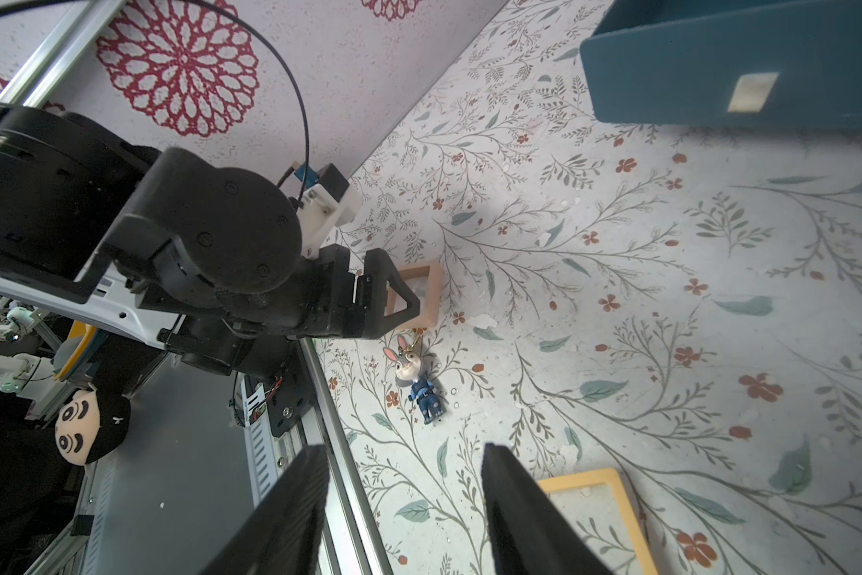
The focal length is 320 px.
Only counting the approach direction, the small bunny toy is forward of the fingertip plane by one hundred eighty millimetres.
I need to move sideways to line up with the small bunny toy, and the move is three millimetres to the right.
